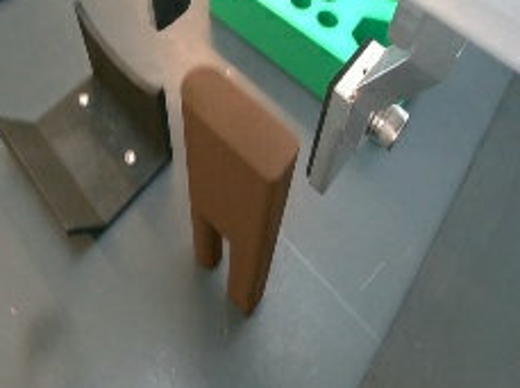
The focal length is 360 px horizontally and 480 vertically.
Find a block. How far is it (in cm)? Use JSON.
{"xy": [239, 157], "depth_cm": 15.9}
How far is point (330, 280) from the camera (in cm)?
28.8
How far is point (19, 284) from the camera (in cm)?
28.1
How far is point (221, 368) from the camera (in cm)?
25.7
